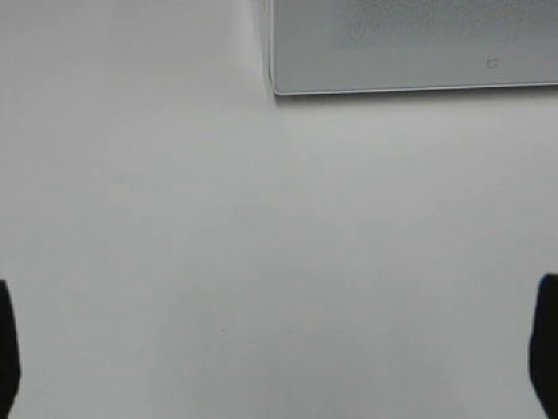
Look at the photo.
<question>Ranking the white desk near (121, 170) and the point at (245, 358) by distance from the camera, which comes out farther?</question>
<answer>The white desk near (121, 170), it's more distant.</answer>
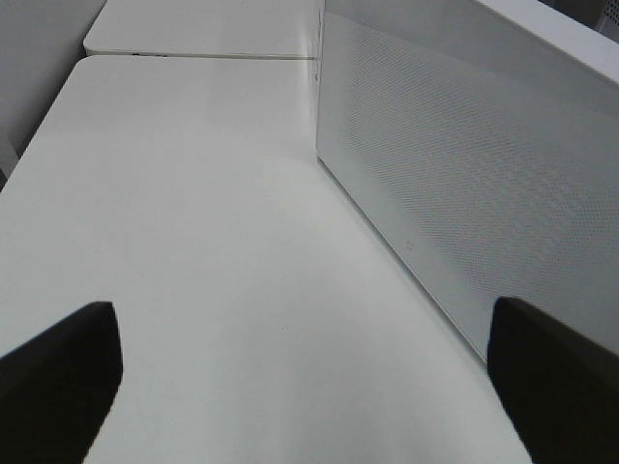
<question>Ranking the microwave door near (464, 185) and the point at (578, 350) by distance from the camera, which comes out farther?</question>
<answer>The microwave door near (464, 185), it's more distant.</answer>
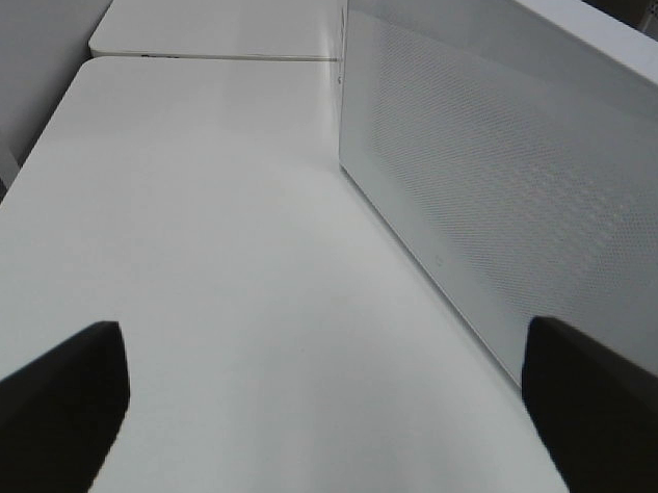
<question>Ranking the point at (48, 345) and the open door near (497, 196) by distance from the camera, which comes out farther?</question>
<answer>The point at (48, 345), it's more distant.</answer>
